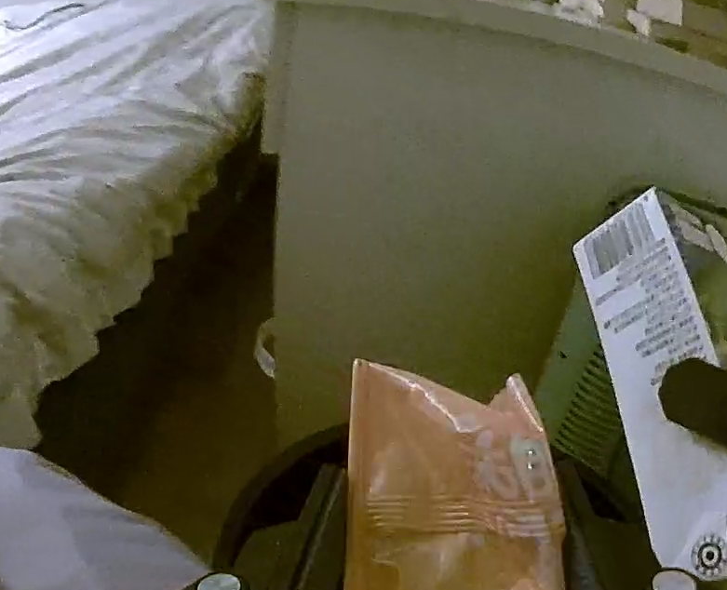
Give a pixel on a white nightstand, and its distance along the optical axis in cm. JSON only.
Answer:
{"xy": [506, 166], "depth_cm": 53.0}

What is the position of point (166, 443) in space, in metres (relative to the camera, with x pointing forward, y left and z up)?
(0.888, 0.333, -0.237)

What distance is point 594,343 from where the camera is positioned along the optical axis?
47.2 cm

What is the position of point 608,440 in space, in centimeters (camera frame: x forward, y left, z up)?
(48.6, -22.6, -13.5)

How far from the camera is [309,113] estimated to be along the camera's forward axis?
521 mm

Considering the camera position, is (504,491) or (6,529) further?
(6,529)

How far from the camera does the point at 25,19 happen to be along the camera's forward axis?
1.505m

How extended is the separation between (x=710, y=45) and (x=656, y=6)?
7.7cm

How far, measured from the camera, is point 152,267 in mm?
818

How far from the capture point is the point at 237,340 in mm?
1147

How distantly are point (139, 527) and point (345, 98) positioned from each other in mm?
409

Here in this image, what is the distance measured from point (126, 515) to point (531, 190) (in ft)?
1.507

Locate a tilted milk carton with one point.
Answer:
(657,330)

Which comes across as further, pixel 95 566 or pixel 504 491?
pixel 95 566

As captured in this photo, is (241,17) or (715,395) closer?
(715,395)

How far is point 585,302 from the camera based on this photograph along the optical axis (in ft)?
1.587

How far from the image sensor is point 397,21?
465 mm

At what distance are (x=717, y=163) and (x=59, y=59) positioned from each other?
4.828ft

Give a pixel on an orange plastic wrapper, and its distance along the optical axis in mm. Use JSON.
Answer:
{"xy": [451, 517], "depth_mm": 106}

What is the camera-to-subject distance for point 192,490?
0.822 m
